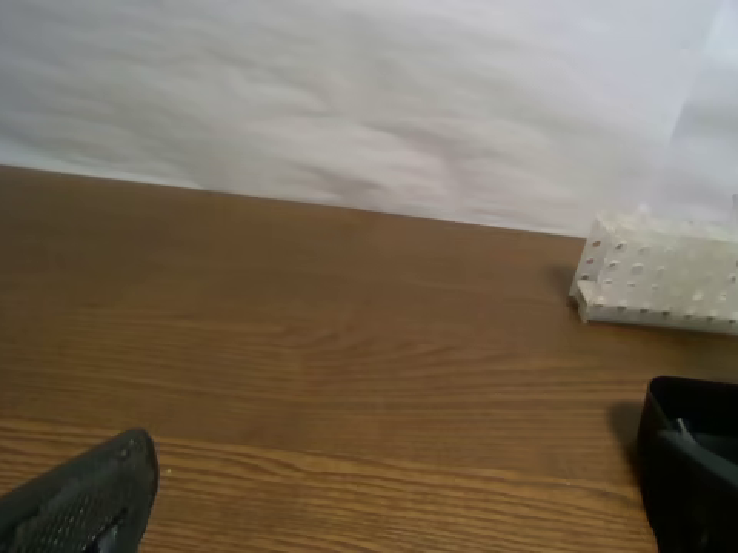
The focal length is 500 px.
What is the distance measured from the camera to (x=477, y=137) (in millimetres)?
580

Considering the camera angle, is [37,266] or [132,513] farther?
[37,266]

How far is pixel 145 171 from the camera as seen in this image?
2.134 ft

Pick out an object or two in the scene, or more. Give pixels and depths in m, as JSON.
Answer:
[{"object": "rack", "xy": [683, 274], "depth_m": 0.436}]

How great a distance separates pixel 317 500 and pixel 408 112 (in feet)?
1.437

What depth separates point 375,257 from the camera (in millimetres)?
537

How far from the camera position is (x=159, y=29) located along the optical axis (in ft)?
1.842

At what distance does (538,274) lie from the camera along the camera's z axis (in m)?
0.537

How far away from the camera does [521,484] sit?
0.299 meters

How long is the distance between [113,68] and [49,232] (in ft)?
0.687

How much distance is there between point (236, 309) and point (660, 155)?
0.508 m

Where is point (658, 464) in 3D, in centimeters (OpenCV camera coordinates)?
(5.2, 3.4, 8.7)

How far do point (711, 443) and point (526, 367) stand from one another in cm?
13.6

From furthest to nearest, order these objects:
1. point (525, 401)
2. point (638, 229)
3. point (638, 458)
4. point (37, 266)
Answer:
1. point (37, 266)
2. point (638, 229)
3. point (525, 401)
4. point (638, 458)

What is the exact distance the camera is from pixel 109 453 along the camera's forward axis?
8.7 cm

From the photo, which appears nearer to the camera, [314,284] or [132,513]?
[132,513]

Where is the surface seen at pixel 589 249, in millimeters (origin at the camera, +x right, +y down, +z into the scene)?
(209, -25, 460)

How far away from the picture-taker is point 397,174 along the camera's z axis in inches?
24.16
